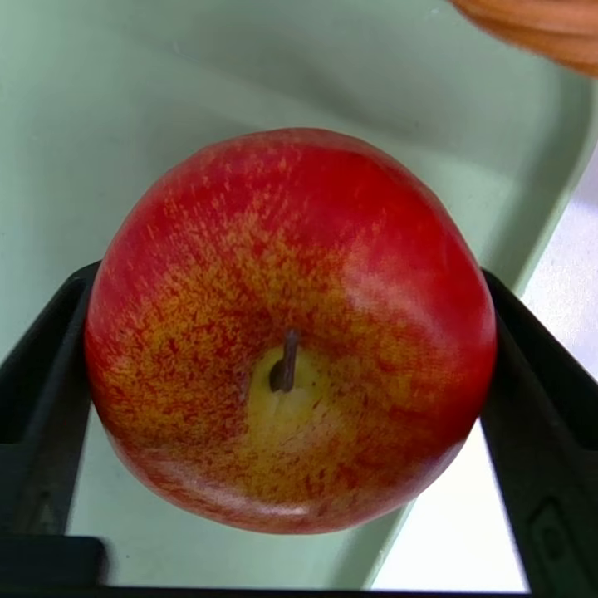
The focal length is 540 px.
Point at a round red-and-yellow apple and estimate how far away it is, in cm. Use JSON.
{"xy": [290, 321], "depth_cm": 7.8}
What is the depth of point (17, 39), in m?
0.134
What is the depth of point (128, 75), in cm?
13.5
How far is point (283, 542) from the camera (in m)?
0.174
